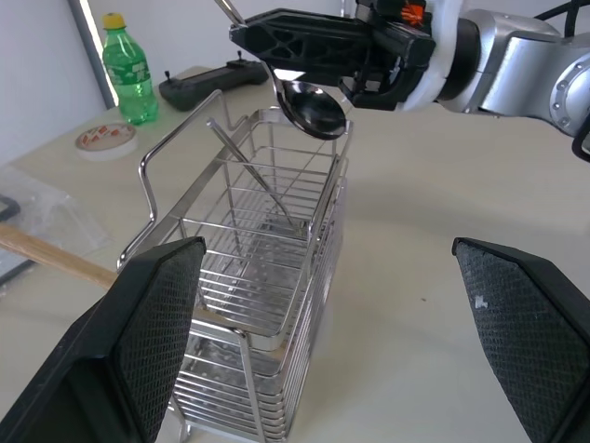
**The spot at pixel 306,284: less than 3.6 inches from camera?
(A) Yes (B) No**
B

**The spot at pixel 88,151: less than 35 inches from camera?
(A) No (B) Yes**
B

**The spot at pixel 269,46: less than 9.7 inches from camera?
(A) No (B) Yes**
B

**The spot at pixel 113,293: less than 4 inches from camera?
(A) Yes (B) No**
A

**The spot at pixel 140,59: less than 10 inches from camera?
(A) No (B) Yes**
A

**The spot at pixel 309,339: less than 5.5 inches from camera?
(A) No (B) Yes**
A

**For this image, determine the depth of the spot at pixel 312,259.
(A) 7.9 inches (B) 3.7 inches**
A

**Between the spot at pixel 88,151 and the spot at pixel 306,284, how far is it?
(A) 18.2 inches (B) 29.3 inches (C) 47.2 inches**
A

